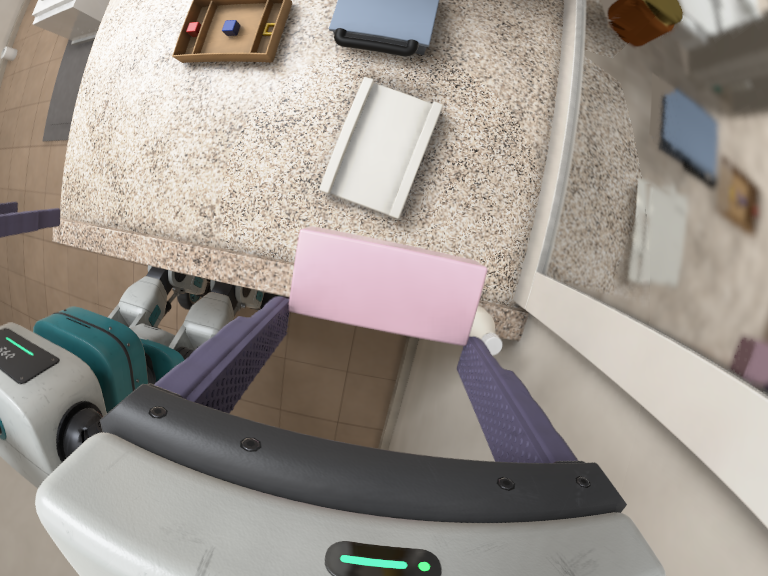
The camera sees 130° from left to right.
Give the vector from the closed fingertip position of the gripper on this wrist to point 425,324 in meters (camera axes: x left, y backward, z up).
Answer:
(-0.029, 0.010, 0.008)

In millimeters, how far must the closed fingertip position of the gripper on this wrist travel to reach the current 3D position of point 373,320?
15

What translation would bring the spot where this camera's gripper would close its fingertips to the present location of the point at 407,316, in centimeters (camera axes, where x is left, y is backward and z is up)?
(-1.8, 1.1, 1.3)

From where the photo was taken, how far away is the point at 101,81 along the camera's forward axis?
41.6 centimetres

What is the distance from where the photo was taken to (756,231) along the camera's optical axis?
0.127 metres

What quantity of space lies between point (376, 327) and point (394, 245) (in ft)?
0.159

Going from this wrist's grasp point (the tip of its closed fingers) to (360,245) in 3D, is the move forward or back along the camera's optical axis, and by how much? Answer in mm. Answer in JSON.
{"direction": "back", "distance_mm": 21}

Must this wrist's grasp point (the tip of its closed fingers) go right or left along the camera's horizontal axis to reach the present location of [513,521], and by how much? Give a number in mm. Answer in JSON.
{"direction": "right", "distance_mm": 33}

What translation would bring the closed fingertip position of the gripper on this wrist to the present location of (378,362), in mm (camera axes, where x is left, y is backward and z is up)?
(20, -1323, -312)

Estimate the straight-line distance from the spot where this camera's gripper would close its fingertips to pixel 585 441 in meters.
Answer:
0.278

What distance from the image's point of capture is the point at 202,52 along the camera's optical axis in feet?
1.371

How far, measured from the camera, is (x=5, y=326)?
0.346m

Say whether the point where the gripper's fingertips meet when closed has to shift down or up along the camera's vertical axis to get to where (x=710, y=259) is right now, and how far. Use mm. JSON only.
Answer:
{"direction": "up", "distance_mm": 51}

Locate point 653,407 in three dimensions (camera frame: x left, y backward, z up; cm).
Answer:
(-21.3, -19.7, -9.5)

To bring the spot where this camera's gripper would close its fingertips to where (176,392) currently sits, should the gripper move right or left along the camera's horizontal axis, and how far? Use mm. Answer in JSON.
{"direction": "left", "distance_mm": 58}

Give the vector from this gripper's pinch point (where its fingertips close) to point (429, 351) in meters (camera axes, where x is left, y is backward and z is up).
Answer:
(-0.165, -0.966, -0.194)

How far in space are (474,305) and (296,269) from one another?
0.105 meters

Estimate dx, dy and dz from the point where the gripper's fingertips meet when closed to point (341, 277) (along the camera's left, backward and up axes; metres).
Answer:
(0.019, 0.017, 0.035)

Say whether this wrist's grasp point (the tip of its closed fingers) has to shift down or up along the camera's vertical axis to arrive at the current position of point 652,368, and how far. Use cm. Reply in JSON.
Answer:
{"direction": "down", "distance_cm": 3.6}

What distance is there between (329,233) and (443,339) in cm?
9.1
